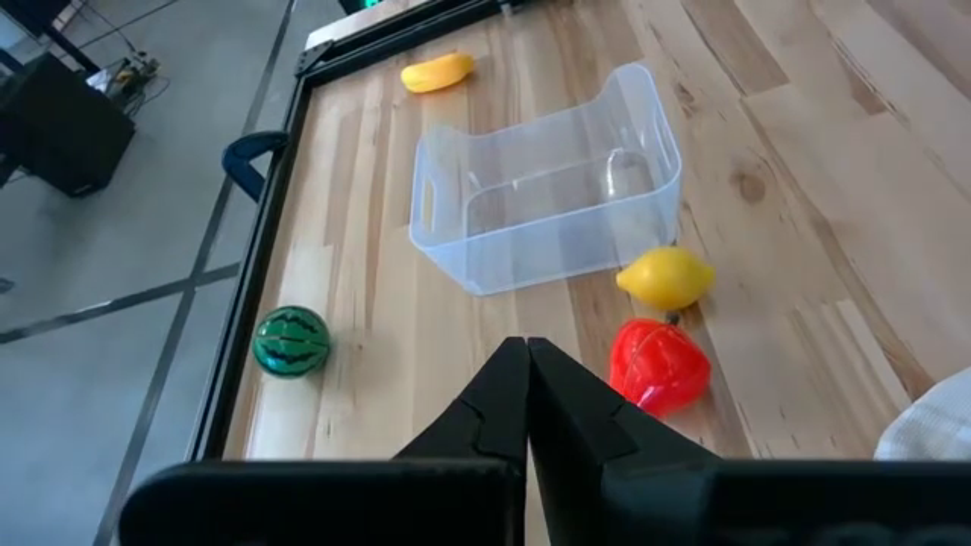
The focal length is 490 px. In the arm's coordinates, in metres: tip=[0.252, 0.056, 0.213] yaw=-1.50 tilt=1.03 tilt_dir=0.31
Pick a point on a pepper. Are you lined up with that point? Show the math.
Pepper: at (659, 363)
Spot straight below the gripper: (655, 530)
Offset right in the image: about 0.023 m
Offset up in the image: about 0.083 m
Image right, in the arm's axes = (cos(yaw), sin(yaw)) = (cos(-1.50), sin(-1.50)) = (0.071, -0.997)
Image up, in the arm's axes = (-sin(yaw), cos(yaw)) = (0.997, 0.071)
Move = offset right * image right + offset up * image up = 0.023 * (0.071, -0.997) + 0.083 * (0.997, 0.071) = (0.084, -0.017) m
New position = tip + move = (0.252, 0.056) + (0.084, -0.017) = (0.336, 0.039) m
Distance to move = sqrt(0.084^2 + (-0.017)^2) = 0.086 m
Lined up (within 0.02 m)? 0.086 >= 0.02, so no
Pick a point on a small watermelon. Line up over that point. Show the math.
Small watermelon: at (292, 342)
Spot straight below the gripper: (655, 530)
Offset right in the image: about -0.254 m
Offset up in the image: about 0.145 m
Image right, in the arm's axes = (cos(yaw), sin(yaw)) = (cos(-1.50), sin(-1.50)) = (0.071, -0.997)
Image up, in the arm's axes = (-sin(yaw), cos(yaw)) = (0.997, 0.071)
Move = offset right * image right + offset up * image up = -0.254 * (0.071, -0.997) + 0.145 * (0.997, 0.071) = (0.127, 0.264) m
New position = tip + move = (0.252, 0.056) + (0.127, 0.264) = (0.379, 0.320) m
Distance to move = sqrt(0.127^2 + 0.264^2) = 0.293 m
Lined up already (within 0.02 m)? 0.293 >= 0.02, so no
